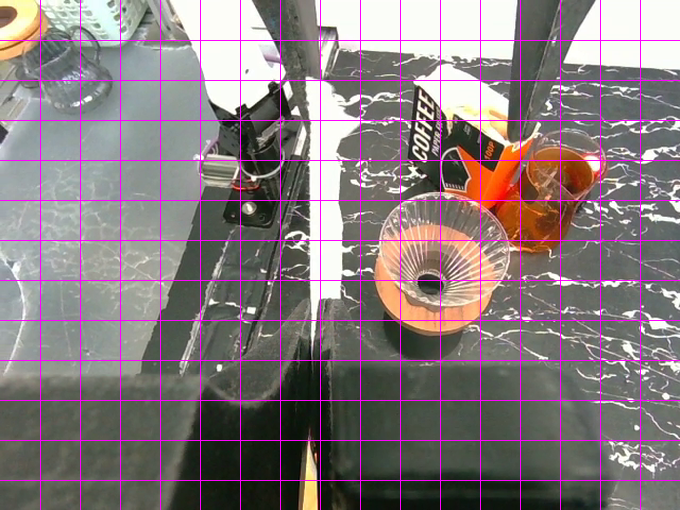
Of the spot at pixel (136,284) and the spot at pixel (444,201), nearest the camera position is the spot at pixel (444,201).
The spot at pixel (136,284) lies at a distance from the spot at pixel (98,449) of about 566 millimeters.
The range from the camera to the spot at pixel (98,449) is 29 millimeters.
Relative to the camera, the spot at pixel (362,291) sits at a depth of 510 millimeters.
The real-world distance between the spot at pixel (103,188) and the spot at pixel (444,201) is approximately 521 millimeters.
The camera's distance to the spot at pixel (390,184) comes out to 577 millimeters.
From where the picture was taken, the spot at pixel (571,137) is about 580 millimeters away.
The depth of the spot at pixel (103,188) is 616 millimeters.
